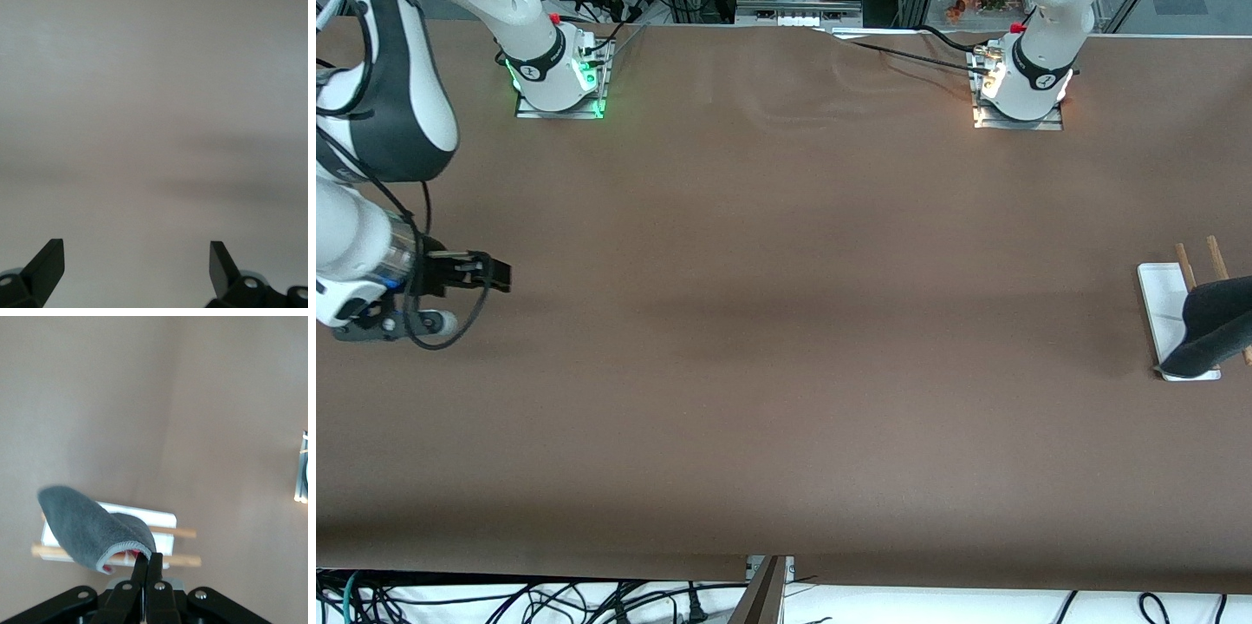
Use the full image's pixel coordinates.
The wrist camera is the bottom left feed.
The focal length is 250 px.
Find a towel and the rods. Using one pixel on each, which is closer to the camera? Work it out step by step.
Towel: at (89, 531), depth ≈ 17.7 cm
Rods: at (175, 560), depth ≈ 37.0 cm
Comparison: 17.7 < 37.0
Closer to the camera: towel
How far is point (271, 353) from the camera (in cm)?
66.2
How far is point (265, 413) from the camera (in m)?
0.634
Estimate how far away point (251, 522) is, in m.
0.583
